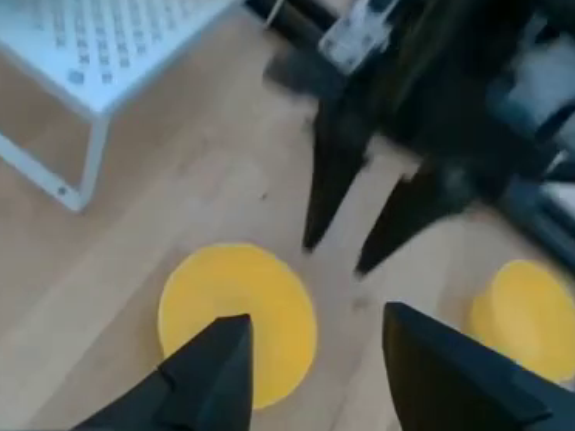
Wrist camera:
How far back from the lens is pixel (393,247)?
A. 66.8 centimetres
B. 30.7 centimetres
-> B
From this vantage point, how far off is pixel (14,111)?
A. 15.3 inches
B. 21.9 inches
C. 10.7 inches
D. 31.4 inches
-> A
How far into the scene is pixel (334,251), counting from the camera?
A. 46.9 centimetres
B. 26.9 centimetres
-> A
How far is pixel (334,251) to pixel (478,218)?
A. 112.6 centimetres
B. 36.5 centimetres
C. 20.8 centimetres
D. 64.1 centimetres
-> C
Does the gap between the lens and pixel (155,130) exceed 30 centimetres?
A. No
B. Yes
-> B
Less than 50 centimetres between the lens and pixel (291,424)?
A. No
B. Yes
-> B
